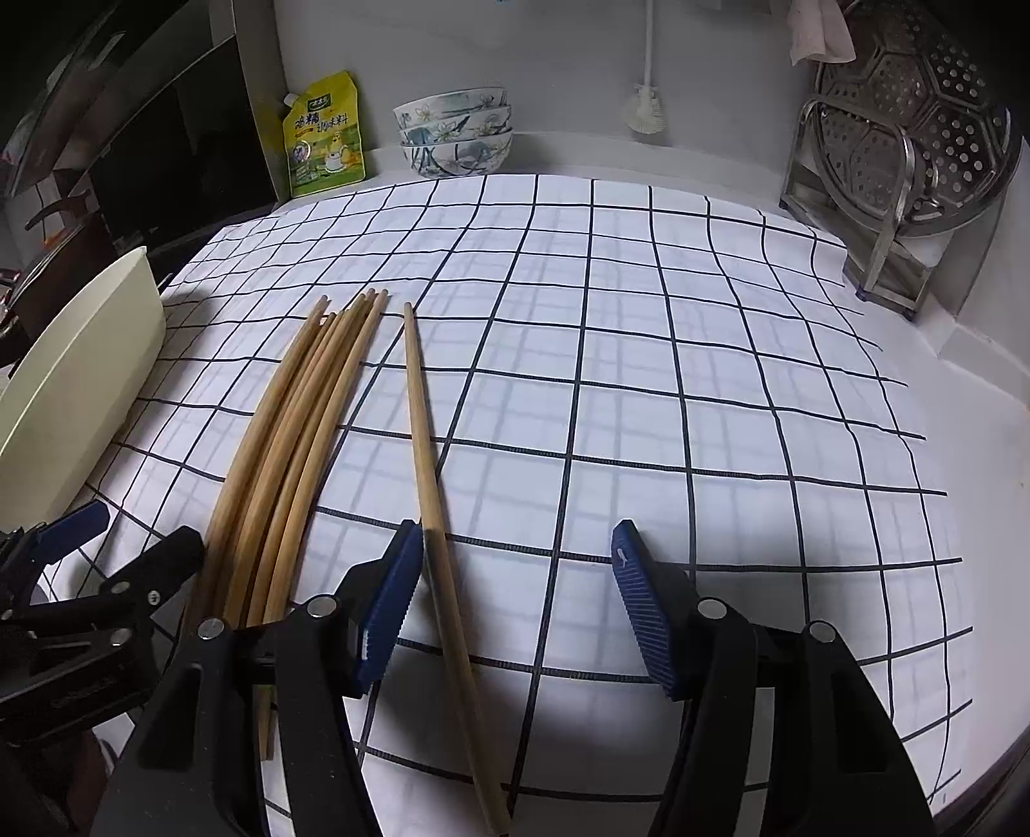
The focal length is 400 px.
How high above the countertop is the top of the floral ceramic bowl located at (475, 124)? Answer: 8.0 centimeters.
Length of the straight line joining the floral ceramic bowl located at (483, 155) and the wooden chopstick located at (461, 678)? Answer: 40.2 centimeters.
